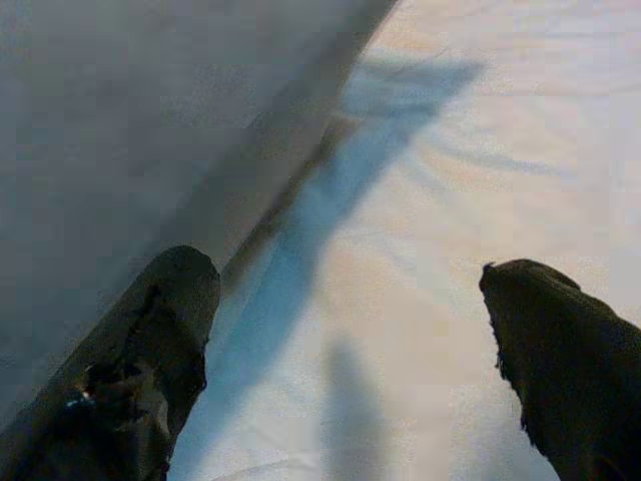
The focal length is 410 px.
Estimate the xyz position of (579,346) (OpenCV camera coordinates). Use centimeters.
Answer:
(4.4, 1.8, 6.8)

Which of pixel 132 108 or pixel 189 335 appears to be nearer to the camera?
pixel 189 335

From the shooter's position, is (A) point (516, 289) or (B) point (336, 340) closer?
(A) point (516, 289)

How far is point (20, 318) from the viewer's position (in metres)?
0.11

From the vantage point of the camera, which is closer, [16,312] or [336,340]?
[16,312]

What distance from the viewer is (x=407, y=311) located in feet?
0.55

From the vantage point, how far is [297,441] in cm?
15.3

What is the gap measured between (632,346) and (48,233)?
0.463 ft

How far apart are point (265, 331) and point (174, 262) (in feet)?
0.33

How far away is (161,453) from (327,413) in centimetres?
9.8

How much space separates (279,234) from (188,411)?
133 millimetres

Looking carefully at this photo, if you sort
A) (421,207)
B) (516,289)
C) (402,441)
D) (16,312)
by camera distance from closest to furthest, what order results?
1. (516,289)
2. (16,312)
3. (402,441)
4. (421,207)

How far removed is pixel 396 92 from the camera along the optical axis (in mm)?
241

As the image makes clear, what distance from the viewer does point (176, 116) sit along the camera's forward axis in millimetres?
135

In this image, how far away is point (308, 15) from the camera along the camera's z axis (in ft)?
0.54

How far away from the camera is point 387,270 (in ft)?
0.59

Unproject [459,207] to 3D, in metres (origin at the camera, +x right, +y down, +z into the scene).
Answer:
(0.065, -0.014, 0.186)

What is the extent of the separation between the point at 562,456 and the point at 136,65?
6.44 inches

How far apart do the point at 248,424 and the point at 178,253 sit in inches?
3.84

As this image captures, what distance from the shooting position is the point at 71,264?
0.12m

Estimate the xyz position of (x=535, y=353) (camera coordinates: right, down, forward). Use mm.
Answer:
(43, 23, 80)

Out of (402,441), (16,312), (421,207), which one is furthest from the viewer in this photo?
(421,207)

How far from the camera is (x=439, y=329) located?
0.525 ft
